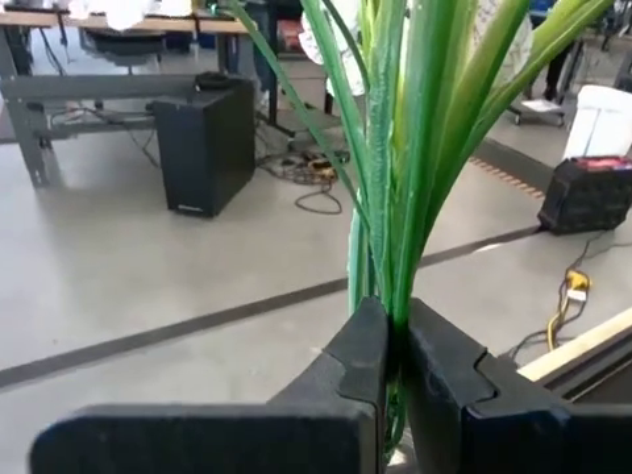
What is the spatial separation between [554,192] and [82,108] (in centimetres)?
263.4

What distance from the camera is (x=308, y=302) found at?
5.641 ft

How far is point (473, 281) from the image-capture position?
1.87m

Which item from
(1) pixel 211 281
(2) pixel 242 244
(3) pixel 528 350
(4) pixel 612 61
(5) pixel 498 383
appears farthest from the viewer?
(4) pixel 612 61

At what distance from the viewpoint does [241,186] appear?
2.51 meters

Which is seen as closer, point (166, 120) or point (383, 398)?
point (383, 398)

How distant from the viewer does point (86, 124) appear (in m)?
2.46

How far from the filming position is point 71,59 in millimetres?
2543

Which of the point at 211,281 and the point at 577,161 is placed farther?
the point at 577,161

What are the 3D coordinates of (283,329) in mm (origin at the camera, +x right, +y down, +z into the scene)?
(-115, 341, 1578)

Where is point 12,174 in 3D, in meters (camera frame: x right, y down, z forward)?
(-1.683, -0.348, 2.519)

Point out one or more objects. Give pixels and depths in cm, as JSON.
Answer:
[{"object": "stems", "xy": [389, 171], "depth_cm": 9.4}]

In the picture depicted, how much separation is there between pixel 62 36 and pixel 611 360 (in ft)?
8.84

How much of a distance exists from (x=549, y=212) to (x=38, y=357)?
237.8 centimetres

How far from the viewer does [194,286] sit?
177.9 centimetres

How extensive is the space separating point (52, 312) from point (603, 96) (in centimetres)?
329.8

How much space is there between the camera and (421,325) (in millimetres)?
84

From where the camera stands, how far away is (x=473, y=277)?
1.90 metres
